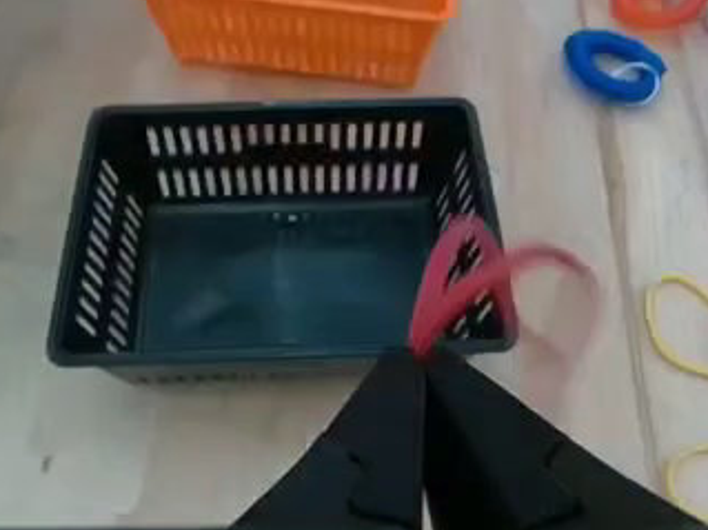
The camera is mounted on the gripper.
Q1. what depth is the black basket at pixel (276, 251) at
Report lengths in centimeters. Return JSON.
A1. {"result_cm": 31.7}

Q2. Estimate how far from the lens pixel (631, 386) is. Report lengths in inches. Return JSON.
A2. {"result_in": 11.5}

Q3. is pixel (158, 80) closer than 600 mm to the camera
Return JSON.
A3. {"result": true}

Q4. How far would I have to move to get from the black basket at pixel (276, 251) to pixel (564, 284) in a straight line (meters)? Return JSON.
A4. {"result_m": 0.127}

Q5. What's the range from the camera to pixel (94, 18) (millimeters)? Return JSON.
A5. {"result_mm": 395}

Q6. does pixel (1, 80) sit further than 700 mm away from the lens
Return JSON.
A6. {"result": false}

